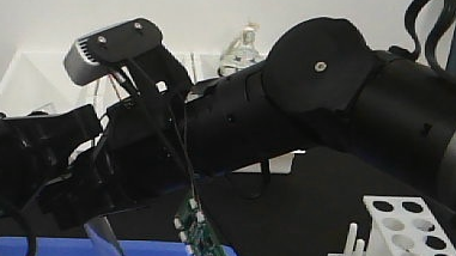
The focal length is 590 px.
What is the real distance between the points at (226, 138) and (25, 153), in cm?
12.7
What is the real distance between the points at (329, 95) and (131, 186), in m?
0.150
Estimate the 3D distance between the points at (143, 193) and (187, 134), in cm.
5.8
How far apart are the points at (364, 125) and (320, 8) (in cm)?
76.9
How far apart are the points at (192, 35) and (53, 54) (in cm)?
24.9
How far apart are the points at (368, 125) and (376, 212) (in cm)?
44.7
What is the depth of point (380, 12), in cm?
102.8
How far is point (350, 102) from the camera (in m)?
0.289
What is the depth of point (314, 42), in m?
0.315
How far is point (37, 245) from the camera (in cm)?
72.6
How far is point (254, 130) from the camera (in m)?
0.332
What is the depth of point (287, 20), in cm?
102.0
